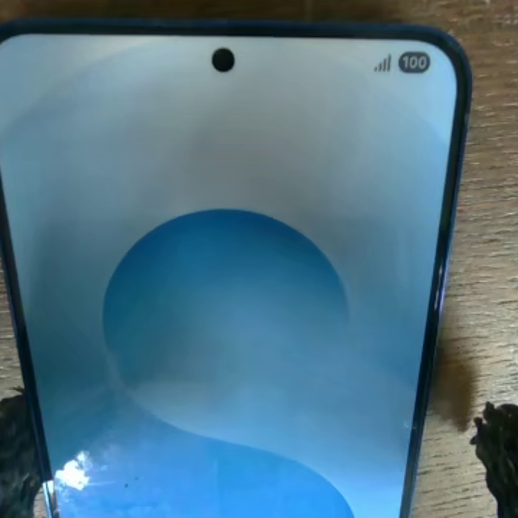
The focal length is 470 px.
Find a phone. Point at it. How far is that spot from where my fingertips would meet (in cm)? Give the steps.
Where the fingertips would meet: at (269, 425), depth ≈ 9.5 cm
Phone: at (223, 157), depth ≈ 7.5 cm
Ahead = object depth - fingertip depth = 7.5 - 9.5 = -2.0 cm
Right of the fingertips ≈ -0.7 cm
Down from the fingertips ≈ -5.0 cm
Total distance = √(ahead² + right² + down²) = √((-2.0)² + (-0.7)² + (-5.0)²) = 5.4 cm
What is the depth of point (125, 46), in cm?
6.9
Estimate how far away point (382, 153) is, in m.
0.076
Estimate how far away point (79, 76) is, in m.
0.070
